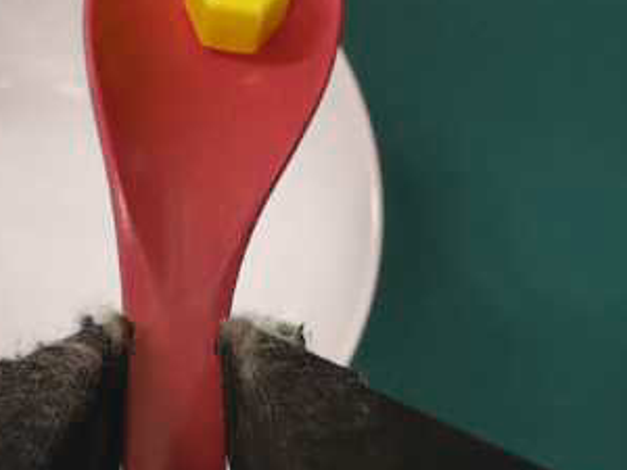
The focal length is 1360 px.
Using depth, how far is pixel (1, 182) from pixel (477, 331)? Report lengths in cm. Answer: The distance of pixel (1, 182) from pixel (477, 331) is about 13.6 cm.
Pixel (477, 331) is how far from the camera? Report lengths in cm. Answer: Judging by eye, pixel (477, 331) is 37.9 cm from the camera.
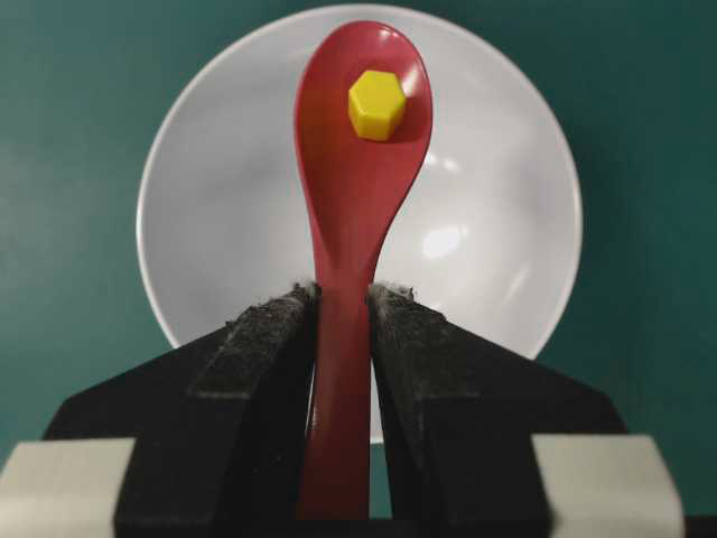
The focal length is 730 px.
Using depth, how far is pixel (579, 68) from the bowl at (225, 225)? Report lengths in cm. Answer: The distance of pixel (579, 68) from the bowl at (225, 225) is about 17.4 cm.
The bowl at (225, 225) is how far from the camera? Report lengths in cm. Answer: Judging by eye, the bowl at (225, 225) is 29.3 cm from the camera.
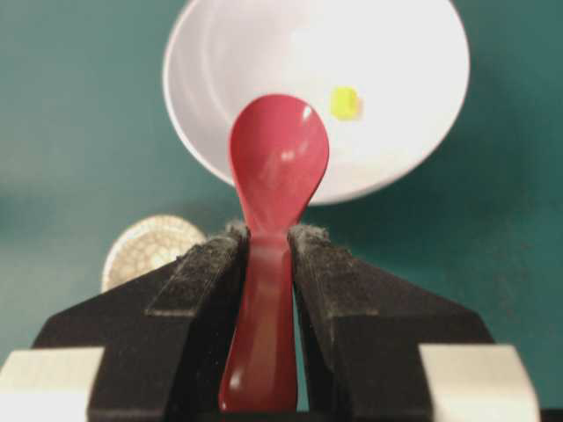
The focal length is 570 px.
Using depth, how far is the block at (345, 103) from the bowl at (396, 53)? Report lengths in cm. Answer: The distance of the block at (345, 103) from the bowl at (396, 53) is about 4.2 cm.
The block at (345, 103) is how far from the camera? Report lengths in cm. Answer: Judging by eye, the block at (345, 103) is 34.0 cm from the camera.
